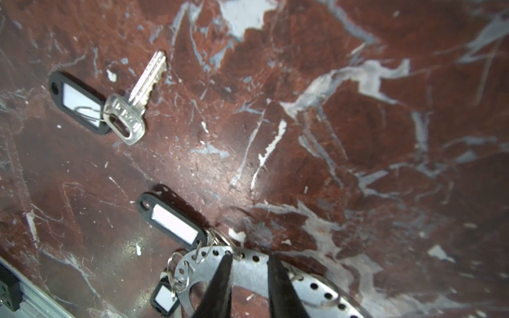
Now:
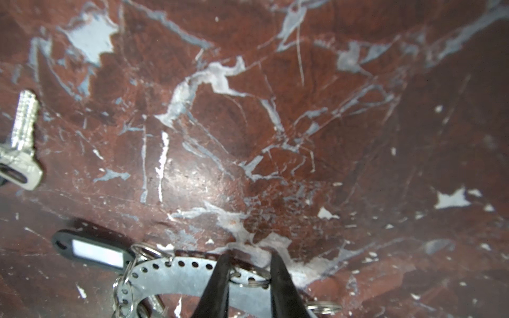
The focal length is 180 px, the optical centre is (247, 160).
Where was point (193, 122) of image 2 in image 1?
[321, 118]
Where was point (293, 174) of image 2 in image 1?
[417, 200]
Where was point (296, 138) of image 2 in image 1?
[438, 163]
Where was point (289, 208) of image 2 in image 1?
[396, 235]
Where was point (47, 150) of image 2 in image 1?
[156, 111]
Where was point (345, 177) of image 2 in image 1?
[484, 220]
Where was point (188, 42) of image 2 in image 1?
[351, 33]
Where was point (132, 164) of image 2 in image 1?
[236, 144]
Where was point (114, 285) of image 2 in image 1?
[173, 256]
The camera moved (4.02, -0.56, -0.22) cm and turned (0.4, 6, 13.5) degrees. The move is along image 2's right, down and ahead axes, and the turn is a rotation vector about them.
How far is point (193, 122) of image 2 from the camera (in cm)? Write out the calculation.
Same point in image 1: (321, 118)
Lens distortion: small
Corrected for the turn = (321, 118) rotated by (-0.4, -6, -13.5) degrees = (289, 107)
Shift in x = 289 − 193 = 96 px
Pixels from centre = 289 − 247 = 42 px
Depth = (focal length × move right − pixels from centre × move ahead) / shift = (180 × 4.02 − 42 × (-0.22)) / 96 = (723.6 − (-9.24)) / 96 = 732.84 / 96 = 7.6 cm
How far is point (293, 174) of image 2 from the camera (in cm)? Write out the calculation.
Same point in image 1: (417, 200)
Lens distortion: small
Corrected for the turn = (417, 200) rotated by (-0.4, -6, -13.5) degrees = (389, 163)
Shift in x = 389 − 293 = 96 px
Pixels from centre = 389 − 247 = 142 px
Depth = (focal length × move right − pixels from centre × move ahead) / shift = (180 × 4.02 − 142 × (-0.22)) / 96 = (723.6 − (-31.24)) / 96 = 754.84 / 96 = 7.9 cm
